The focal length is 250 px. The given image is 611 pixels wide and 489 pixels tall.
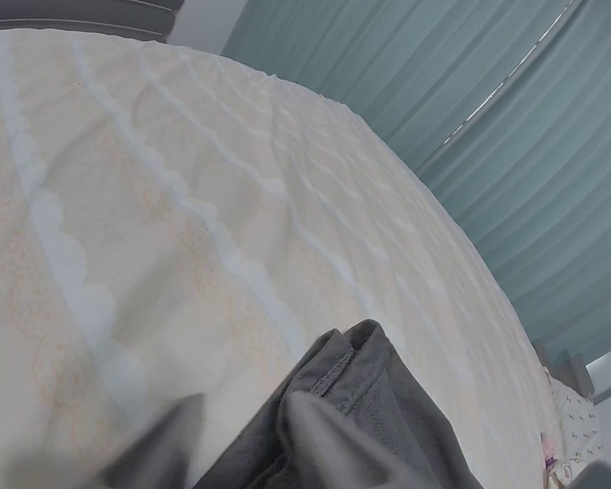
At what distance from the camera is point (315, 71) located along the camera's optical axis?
5.007ft

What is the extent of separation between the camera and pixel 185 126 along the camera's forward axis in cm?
19.9

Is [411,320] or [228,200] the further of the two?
[411,320]

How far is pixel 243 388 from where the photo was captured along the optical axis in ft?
0.305

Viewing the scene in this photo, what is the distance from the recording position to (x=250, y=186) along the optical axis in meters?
0.190

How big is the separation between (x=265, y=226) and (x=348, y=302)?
0.076 metres

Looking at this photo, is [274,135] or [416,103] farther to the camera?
[416,103]

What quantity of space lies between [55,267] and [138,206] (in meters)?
0.055

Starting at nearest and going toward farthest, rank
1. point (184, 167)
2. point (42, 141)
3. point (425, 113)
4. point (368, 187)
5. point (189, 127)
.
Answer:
point (42, 141) < point (184, 167) < point (189, 127) < point (368, 187) < point (425, 113)

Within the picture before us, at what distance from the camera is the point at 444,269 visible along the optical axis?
0.417m

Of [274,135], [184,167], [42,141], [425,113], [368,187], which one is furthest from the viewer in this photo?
[425,113]

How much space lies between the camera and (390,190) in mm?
441

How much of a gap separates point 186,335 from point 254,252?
66mm

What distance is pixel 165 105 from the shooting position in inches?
7.95

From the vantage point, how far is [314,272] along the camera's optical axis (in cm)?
17.0

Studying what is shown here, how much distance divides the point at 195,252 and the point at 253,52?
2175 mm

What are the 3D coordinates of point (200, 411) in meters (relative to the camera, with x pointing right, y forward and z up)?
(-0.037, 0.076, -0.062)

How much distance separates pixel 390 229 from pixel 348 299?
0.185 meters

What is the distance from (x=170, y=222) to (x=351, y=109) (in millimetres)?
1643

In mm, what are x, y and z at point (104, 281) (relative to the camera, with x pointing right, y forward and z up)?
(-78, 79, -13)

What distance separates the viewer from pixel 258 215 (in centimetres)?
17.0

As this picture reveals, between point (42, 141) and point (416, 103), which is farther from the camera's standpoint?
point (416, 103)

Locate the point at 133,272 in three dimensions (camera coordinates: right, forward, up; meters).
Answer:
(-0.072, 0.090, -0.011)
